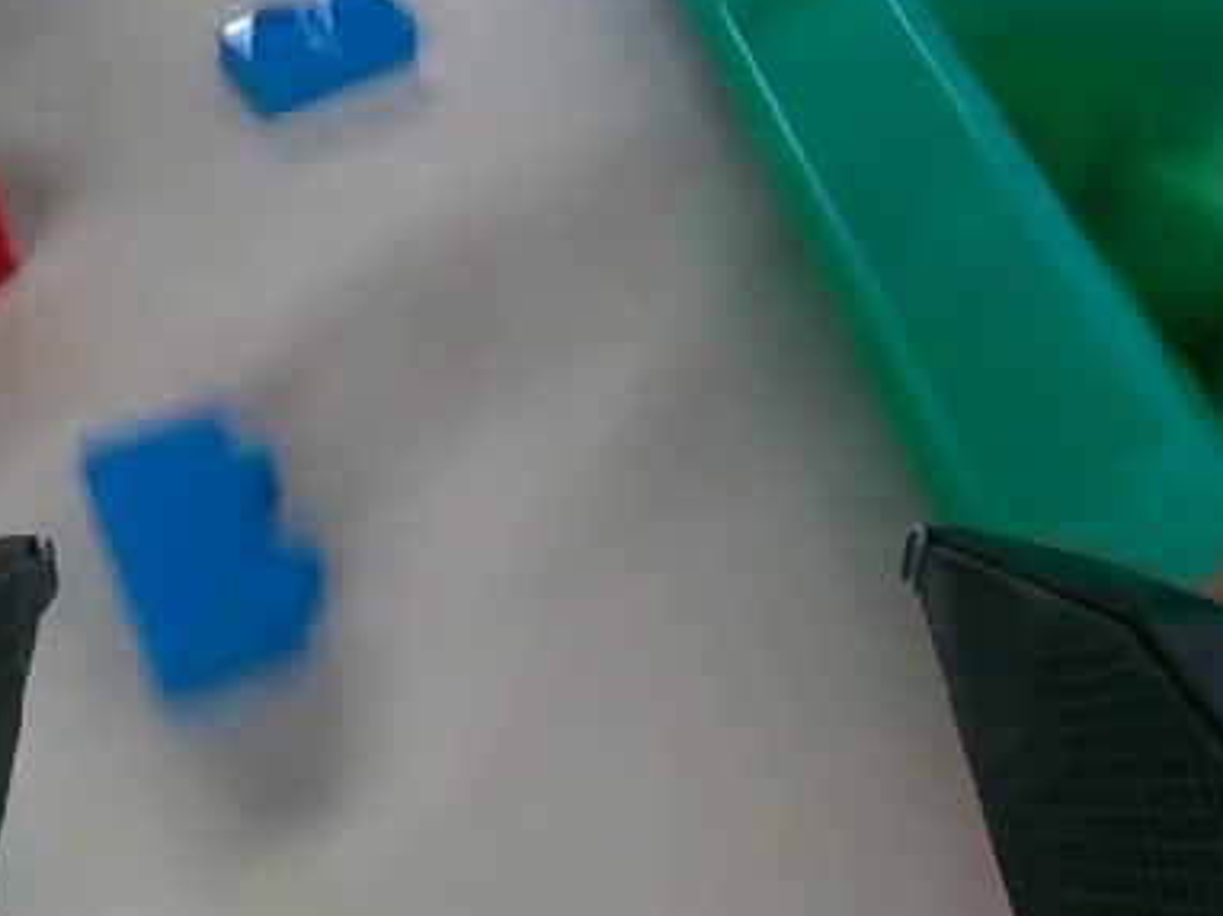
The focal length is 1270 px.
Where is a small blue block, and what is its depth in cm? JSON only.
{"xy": [299, 52], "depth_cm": 21.1}
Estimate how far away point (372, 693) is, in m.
0.158
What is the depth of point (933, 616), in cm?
9.9
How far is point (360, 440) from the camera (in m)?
0.180
